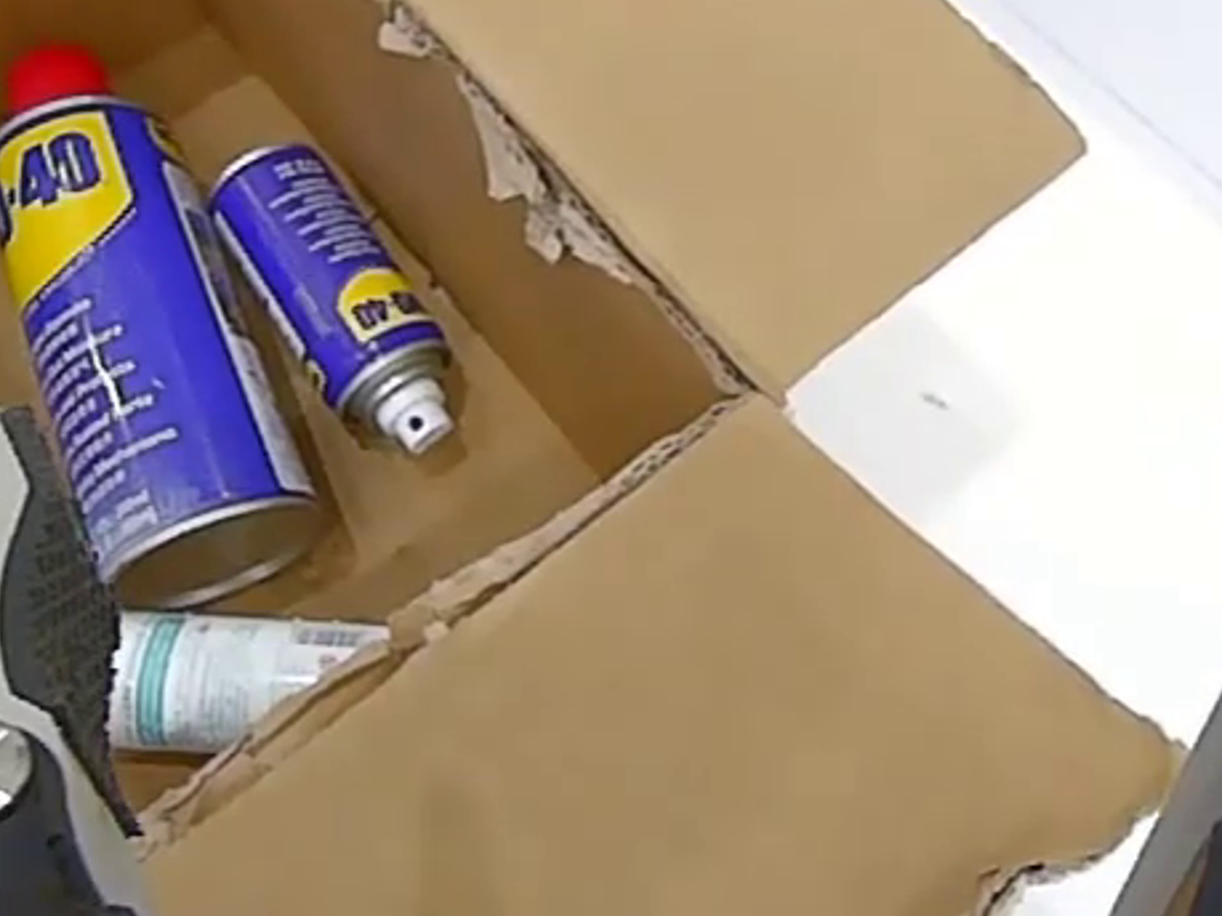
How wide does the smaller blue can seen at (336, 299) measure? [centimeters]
Looks like 4.4 cm.

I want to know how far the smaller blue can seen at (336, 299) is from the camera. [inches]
Roughly 16.6 in.

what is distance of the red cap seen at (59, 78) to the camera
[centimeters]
Roughly 44.3 cm from the viewpoint.

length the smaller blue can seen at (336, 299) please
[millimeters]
It's 119 mm long.

